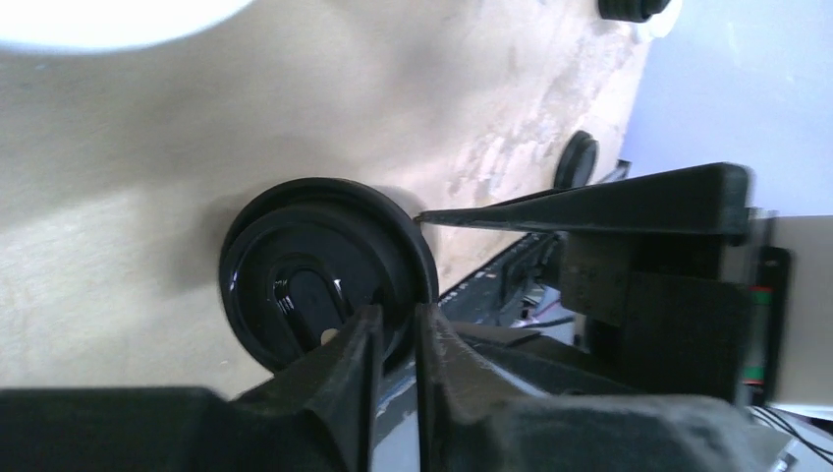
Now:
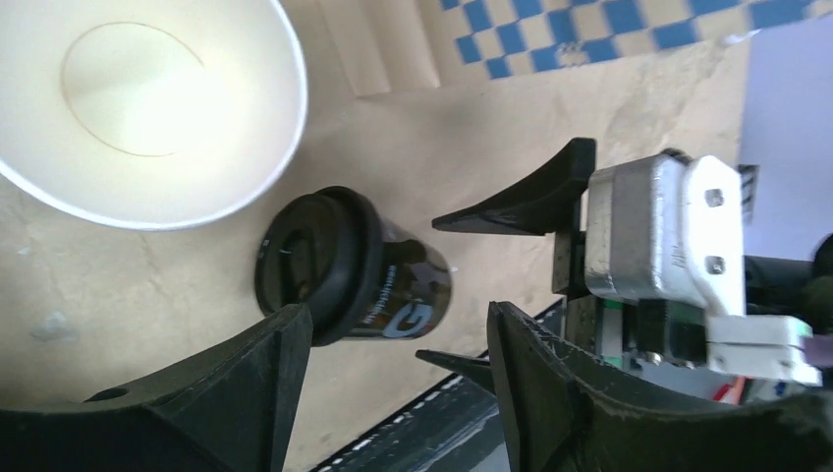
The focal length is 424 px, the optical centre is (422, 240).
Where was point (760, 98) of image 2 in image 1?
[646, 101]
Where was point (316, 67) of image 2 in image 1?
out of view
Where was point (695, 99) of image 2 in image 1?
[607, 88]
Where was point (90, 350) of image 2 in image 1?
out of view
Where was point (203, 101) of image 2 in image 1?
out of view
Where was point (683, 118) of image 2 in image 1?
[596, 103]
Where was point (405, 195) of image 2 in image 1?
[344, 126]
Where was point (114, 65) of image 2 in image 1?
out of view
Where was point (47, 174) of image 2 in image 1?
out of view
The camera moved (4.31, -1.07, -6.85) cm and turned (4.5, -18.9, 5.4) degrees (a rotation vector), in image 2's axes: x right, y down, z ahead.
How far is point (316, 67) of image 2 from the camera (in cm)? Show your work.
In image 1: out of view, so can't triangulate
Estimated depth ≈ 24.9 cm
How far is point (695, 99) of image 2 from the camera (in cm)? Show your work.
In image 1: (607, 88)
Lens distortion: small
Corrected for the turn = (607, 88) rotated by (-4.5, 18.9, -5.4) degrees = (781, 68)
Parallax in x = 781 − 695 = 86 px
Pixels from centre = 781 − 422 = 359 px
Depth = (focal length × move right − pixels from centre × move ahead) ÷ parallax = (424 × 4.31 − 359 × (-6.85)) ÷ 86 = (1827.44 − (-2459.15)) ÷ 86 = 4286.59 ÷ 86 = 49.8 cm
